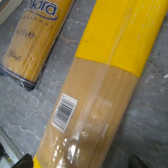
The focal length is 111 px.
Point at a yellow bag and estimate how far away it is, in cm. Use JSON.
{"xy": [109, 65], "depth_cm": 11.7}
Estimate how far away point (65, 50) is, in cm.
17.3
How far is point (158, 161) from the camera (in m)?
0.111
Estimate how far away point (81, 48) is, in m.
0.139
